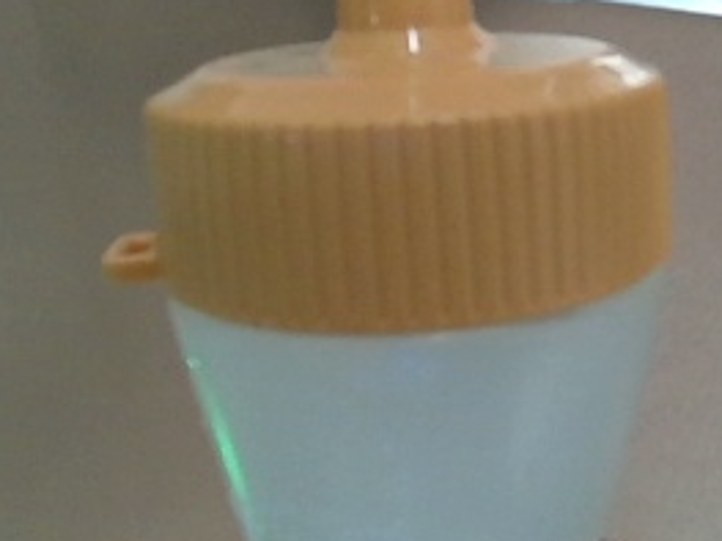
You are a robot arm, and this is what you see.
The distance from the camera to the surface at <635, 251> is 17 centimeters.
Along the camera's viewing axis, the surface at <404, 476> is 9 centimeters out.
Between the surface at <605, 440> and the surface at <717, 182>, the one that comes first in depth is the surface at <605, 440>.
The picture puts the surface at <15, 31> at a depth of 29 centimeters.
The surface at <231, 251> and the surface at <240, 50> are 20 centimeters apart.
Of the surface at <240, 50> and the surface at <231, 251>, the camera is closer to the surface at <231, 251>.
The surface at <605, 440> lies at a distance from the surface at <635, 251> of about 4 centimeters.
